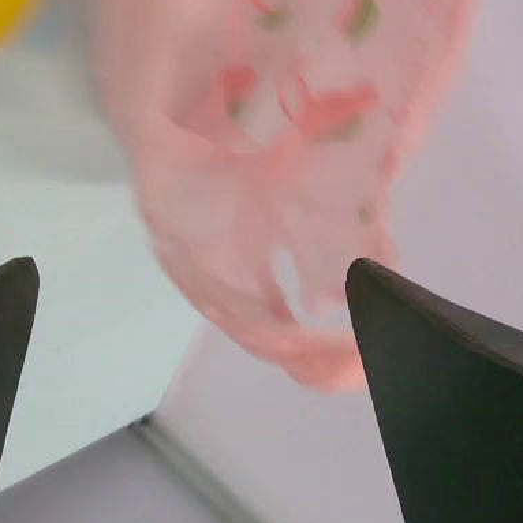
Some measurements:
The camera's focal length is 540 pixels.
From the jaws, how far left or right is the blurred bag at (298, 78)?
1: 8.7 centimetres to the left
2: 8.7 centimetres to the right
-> 2
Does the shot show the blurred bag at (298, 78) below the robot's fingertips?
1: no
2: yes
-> 1
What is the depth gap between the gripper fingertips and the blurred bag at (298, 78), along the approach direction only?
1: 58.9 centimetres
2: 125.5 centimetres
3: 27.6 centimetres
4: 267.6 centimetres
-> 3
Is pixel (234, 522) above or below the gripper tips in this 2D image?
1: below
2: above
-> 1
